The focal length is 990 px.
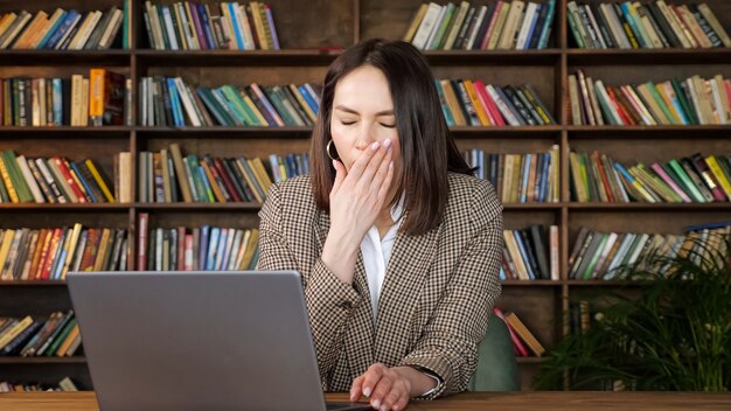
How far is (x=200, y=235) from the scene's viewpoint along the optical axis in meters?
4.04

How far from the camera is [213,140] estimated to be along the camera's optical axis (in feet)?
13.8

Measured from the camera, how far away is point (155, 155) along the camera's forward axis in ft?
13.2

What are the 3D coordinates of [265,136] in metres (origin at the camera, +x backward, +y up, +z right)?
(-4.14, 0.29, -0.42)

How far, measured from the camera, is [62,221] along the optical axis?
423 cm

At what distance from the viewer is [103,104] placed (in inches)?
157

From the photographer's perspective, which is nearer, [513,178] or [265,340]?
[265,340]

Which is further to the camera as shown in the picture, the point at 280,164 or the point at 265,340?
the point at 280,164

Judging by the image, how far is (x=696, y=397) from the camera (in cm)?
144

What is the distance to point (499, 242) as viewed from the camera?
1.85m

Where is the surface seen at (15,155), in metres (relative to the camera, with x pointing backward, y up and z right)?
(-4.13, 0.21, -1.46)

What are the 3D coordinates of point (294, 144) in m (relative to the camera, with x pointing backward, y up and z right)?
(-4.18, 0.26, -0.30)

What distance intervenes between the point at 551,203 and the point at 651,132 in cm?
51

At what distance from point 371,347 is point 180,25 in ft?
8.41

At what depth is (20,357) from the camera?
3957mm

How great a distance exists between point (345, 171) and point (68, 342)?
262 centimetres

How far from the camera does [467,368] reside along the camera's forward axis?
160cm

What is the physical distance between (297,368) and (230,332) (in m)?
0.08

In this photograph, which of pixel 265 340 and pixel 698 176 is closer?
pixel 265 340

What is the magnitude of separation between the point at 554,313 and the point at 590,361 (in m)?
0.92

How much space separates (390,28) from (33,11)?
1530mm
